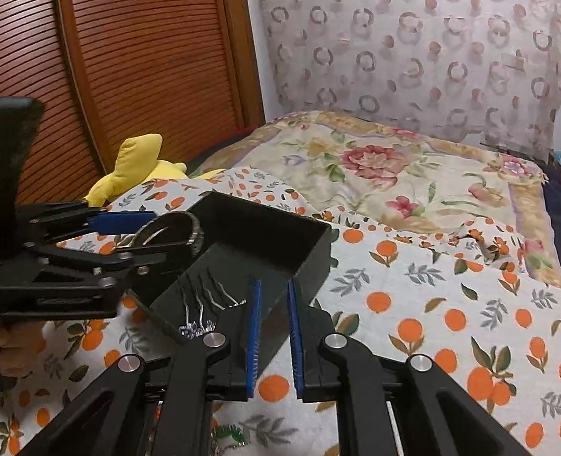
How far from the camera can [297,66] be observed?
1.867 metres

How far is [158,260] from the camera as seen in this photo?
0.489 ft

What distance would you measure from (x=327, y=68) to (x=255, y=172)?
1.501 meters

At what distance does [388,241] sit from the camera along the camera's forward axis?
0.263 meters

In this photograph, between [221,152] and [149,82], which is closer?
[149,82]

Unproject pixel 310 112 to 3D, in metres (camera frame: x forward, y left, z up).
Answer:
(1.296, -0.153, 0.577)

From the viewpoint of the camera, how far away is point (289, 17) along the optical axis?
5.325 ft

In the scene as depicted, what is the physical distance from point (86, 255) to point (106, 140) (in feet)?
2.639

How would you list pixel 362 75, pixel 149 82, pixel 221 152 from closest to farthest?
pixel 149 82, pixel 221 152, pixel 362 75

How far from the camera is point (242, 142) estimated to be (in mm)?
1113

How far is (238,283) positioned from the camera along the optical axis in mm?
248

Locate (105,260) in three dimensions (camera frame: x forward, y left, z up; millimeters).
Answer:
(122, 90, -18)

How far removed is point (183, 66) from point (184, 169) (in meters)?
0.451

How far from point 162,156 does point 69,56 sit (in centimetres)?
52.6

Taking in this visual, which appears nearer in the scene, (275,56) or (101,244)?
(101,244)

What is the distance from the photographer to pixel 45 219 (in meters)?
0.139

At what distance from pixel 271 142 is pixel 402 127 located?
47.28 inches

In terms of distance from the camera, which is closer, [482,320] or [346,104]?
[482,320]

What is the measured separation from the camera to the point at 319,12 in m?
1.500

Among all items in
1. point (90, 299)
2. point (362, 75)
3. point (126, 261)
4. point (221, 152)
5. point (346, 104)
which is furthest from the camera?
point (346, 104)

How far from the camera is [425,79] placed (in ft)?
4.802

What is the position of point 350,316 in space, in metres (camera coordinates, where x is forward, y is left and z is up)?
(0.208, -0.056, -0.070)

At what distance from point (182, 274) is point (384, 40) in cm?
191.8
